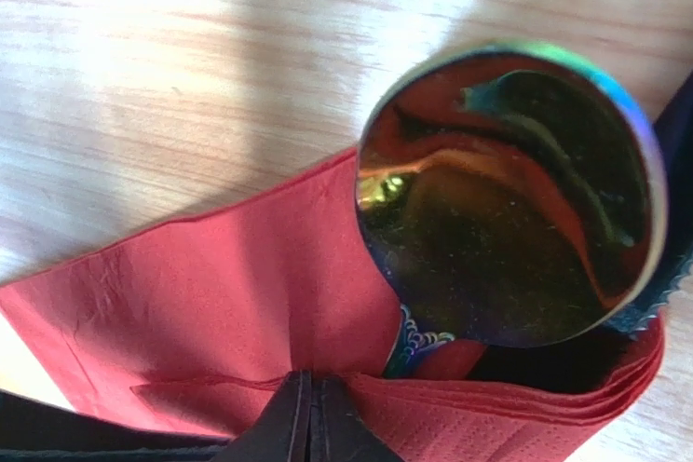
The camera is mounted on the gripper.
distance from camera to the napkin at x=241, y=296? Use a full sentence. Seen from the camera, the napkin at x=241, y=296 lies at a depth of 14.2 cm.
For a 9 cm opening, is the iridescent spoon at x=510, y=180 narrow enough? Yes
